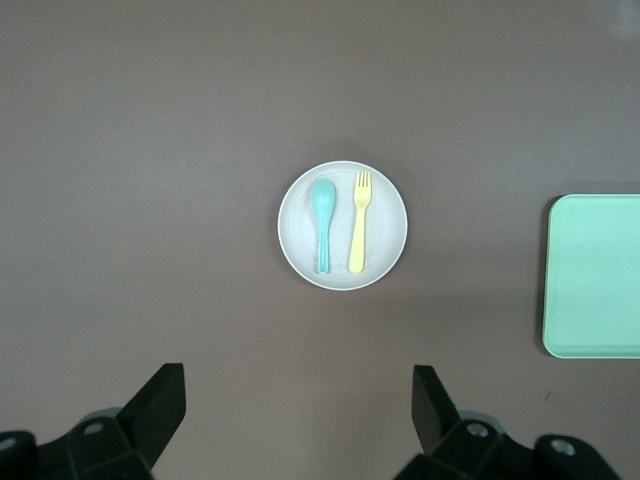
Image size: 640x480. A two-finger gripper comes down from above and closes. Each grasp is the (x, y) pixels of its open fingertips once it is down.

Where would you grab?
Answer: [[343, 227], [375, 233]]

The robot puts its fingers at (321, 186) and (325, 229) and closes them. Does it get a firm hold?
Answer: No

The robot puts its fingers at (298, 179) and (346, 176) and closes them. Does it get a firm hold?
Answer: No

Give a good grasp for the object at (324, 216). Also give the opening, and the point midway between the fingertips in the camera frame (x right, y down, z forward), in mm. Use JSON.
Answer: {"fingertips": [[305, 212], [343, 204]], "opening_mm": 60, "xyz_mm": [2, -56, 610]}

